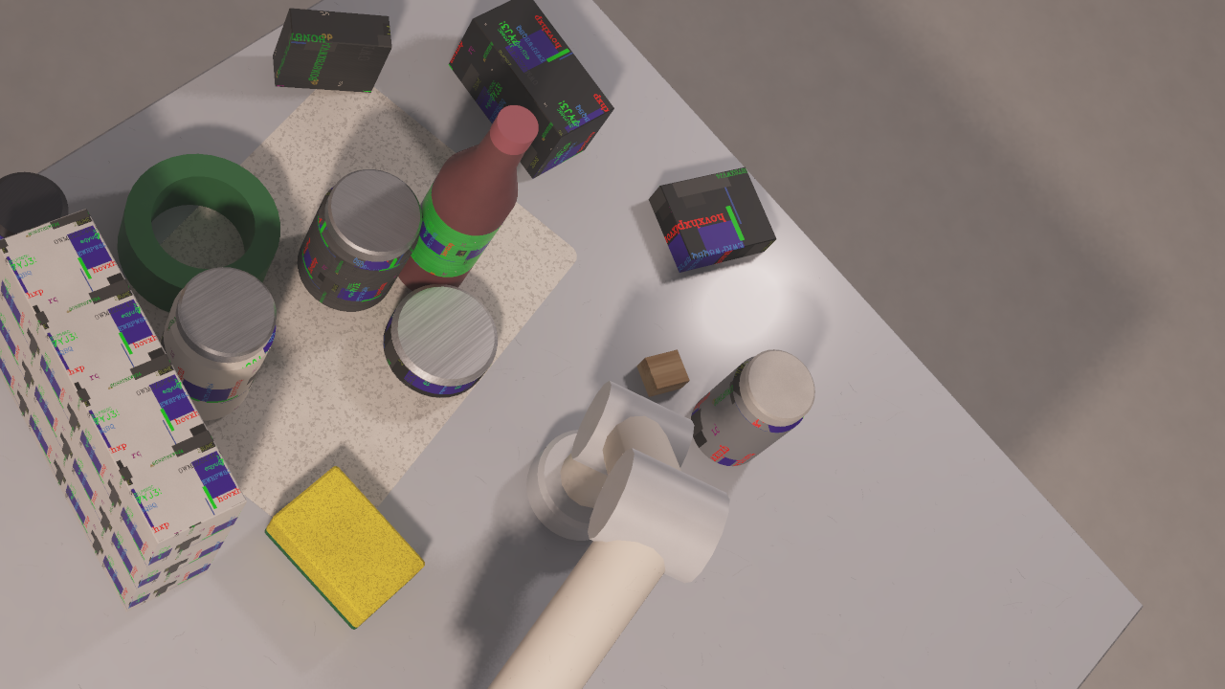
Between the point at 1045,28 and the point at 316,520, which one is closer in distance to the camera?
the point at 316,520

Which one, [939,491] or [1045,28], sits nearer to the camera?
[939,491]

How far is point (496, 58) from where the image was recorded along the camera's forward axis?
4.593 ft

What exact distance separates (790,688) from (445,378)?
1.199 feet

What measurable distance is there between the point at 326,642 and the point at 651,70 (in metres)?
0.598

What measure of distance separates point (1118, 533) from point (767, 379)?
5.147 feet

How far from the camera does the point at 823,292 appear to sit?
151.1cm

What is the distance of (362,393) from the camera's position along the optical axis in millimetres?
1319

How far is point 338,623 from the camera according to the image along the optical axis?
4.085 feet

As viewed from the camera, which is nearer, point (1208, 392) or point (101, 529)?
point (101, 529)

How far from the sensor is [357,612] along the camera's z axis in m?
1.219

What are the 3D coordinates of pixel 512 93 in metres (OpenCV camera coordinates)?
(-0.082, -0.205, 1.406)

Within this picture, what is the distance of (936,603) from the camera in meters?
1.432

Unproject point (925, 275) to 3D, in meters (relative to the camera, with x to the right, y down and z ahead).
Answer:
(0.505, -0.112, 2.771)

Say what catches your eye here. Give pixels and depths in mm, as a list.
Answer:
- jar [360,240]: 1249 mm

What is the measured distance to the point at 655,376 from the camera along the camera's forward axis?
1.395m

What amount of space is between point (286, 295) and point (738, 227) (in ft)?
1.284

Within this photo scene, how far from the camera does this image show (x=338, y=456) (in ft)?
4.241
